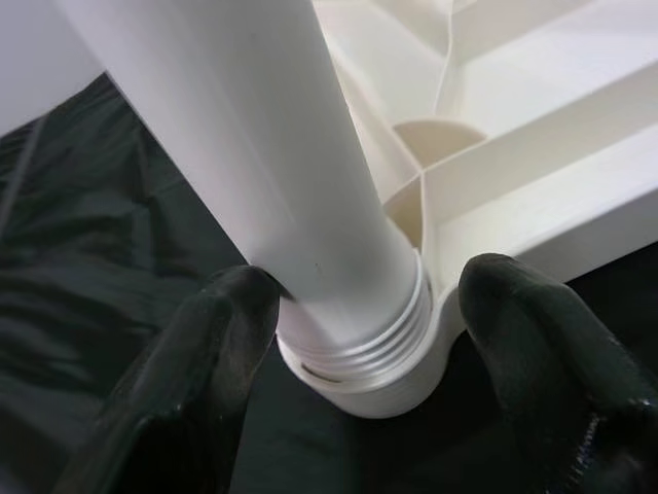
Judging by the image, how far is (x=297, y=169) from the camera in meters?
0.074

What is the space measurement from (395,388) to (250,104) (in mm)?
84

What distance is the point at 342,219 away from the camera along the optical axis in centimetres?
8.6

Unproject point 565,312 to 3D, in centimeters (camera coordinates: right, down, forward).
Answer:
(3.7, 1.1, 6.6)

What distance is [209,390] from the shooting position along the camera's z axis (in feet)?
0.199

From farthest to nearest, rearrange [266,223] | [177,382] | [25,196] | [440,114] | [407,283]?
[25,196], [440,114], [407,283], [266,223], [177,382]

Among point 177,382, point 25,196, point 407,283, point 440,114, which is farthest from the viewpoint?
point 25,196

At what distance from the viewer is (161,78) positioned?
0.064 meters

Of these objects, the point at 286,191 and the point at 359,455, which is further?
the point at 359,455

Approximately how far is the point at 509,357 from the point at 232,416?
0.166 ft

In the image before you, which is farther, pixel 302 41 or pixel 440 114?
pixel 440 114

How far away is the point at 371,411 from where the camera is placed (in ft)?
0.412

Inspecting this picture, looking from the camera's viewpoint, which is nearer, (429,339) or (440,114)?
(429,339)

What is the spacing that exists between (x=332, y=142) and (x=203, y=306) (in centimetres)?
3.6

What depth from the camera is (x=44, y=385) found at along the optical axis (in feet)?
0.668

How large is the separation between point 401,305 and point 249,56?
70 millimetres

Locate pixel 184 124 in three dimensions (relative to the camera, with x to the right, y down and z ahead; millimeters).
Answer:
(-24, -19, 68)

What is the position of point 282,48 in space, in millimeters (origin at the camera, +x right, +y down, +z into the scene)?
(-7, -29, 64)

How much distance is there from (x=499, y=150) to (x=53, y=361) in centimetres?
23.1

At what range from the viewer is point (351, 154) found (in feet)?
0.268

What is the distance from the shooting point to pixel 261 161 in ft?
0.235

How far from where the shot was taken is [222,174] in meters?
0.074

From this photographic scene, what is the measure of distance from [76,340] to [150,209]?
88mm
